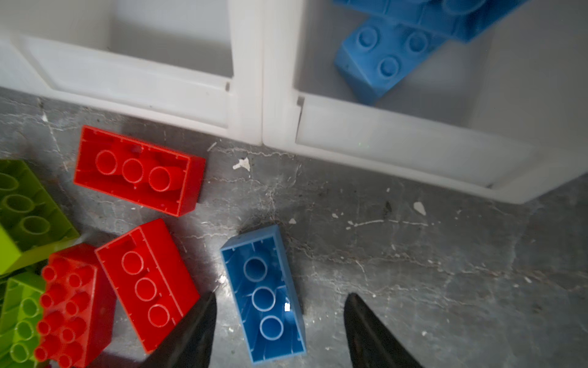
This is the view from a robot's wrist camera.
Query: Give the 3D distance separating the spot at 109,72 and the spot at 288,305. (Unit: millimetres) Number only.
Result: 139
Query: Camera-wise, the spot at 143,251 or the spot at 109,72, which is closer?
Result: spot at 109,72
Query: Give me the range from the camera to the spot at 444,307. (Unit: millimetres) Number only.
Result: 128
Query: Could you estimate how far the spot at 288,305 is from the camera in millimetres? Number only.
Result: 120
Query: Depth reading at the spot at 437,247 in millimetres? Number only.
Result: 126
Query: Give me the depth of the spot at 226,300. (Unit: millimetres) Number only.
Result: 138
